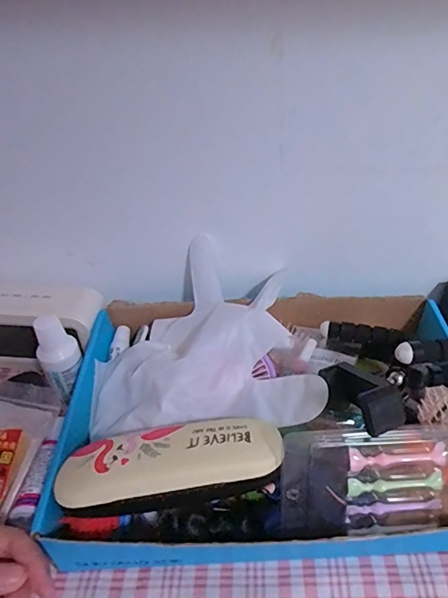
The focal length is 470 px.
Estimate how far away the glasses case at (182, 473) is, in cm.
32.6
